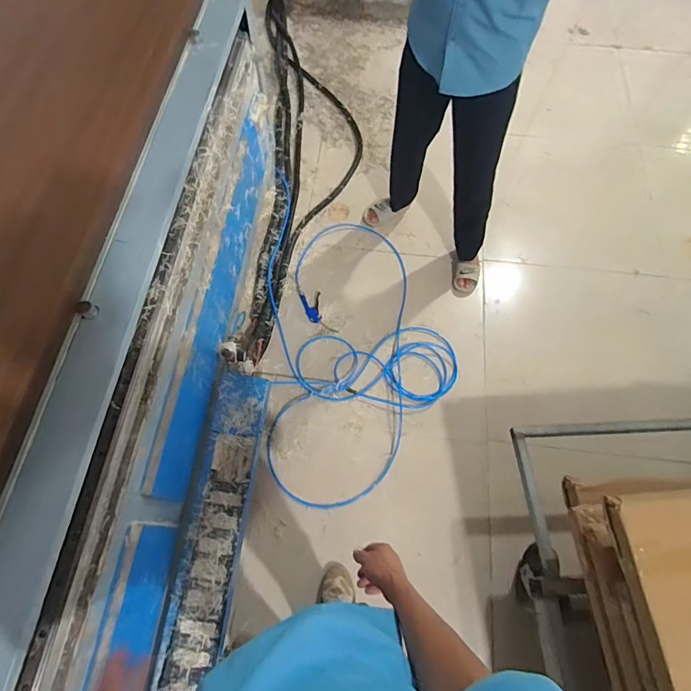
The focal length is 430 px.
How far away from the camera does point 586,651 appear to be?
1.061 m

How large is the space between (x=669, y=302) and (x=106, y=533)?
212.6 cm

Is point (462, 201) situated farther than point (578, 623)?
Yes

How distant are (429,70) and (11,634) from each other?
1594mm

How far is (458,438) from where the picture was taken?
63.31 inches

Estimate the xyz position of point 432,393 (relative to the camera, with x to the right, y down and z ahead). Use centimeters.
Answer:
(32.5, 18.0, 159.6)

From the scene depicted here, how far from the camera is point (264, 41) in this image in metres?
2.406

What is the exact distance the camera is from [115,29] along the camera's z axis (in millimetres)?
1117

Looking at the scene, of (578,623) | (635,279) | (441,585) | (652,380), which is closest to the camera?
(578,623)

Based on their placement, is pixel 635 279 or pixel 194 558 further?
pixel 635 279

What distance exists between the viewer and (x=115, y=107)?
104.6 cm

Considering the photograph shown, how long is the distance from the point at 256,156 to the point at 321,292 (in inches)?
22.96

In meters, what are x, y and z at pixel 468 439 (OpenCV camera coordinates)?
(0.455, 0.349, 1.584)

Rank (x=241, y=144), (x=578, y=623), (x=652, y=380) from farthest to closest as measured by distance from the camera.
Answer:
(x=652, y=380), (x=241, y=144), (x=578, y=623)

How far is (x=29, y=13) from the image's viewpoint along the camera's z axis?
1.135 m

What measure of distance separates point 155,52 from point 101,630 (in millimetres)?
1419

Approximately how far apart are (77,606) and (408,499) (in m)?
0.940

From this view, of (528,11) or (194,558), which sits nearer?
(528,11)

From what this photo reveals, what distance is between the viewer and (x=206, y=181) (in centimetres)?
123.1

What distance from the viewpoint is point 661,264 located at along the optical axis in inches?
74.51

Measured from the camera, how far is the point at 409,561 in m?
1.322

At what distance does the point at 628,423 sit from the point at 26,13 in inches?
78.19

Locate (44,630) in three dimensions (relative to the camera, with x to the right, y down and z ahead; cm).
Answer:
(-53.8, 50.8, 76.4)
